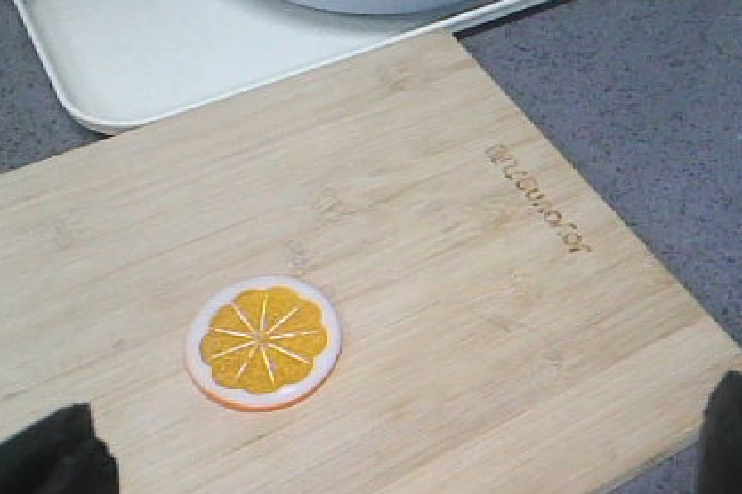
quick check: the tray at (169, 36) or the orange slice at (264, 338) closer to cam?
=> The orange slice is in front.
From where this photo was taken, how far away is the wooden cutting board? Give it in cm.
=> Roughly 32.7 cm.
The orange slice at (264, 338) — how wide is it in reality? Give it in cm.
=> About 5.7 cm across.
Tell me the distance between the wooden cutting board at (525, 361) and the tray at (169, 36). Give it in cm.
=> Just about 26.2 cm.
